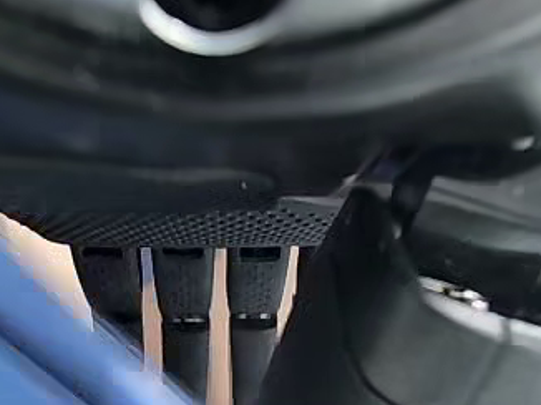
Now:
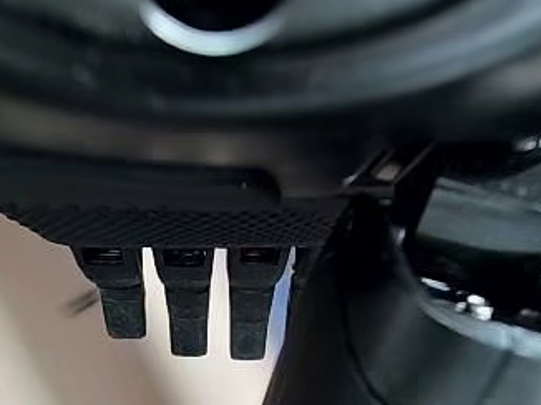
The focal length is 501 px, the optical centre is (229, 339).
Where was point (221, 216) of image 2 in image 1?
on the gripper
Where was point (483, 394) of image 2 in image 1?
on the gripper
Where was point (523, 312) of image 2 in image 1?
on the gripper
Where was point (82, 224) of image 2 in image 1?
on the gripper
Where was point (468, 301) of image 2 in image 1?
on the gripper
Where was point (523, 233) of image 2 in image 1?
on the gripper
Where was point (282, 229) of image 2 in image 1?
on the gripper
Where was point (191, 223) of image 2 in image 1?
on the gripper
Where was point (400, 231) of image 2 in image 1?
on the gripper
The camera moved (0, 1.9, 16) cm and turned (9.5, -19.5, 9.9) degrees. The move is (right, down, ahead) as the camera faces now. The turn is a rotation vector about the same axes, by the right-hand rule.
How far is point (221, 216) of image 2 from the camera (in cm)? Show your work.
Same point in image 1: it moves with the camera, so can't triangulate
Depth: about 8.5 cm
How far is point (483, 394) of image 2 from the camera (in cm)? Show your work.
Same point in image 1: it moves with the camera, so can't triangulate
Depth: about 5.4 cm
